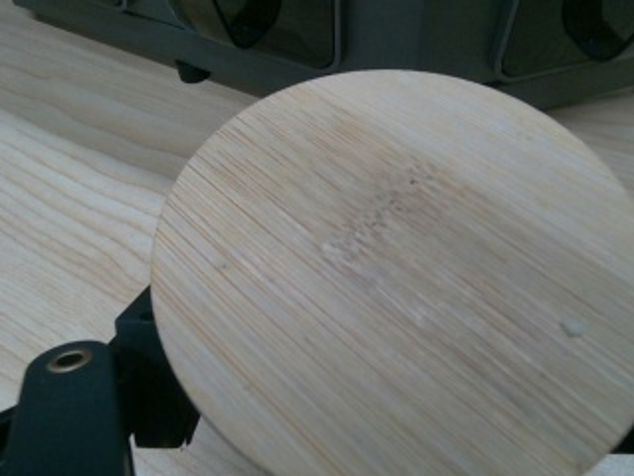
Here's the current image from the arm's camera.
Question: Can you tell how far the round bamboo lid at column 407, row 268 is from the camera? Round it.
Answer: approx. 0.07m

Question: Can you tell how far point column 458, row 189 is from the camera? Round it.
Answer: approx. 0.07m

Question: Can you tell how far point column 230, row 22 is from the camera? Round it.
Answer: approx. 0.16m

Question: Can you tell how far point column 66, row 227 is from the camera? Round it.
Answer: approx. 0.18m

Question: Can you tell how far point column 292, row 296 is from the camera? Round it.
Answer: approx. 0.07m

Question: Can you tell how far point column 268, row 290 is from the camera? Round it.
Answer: approx. 0.07m

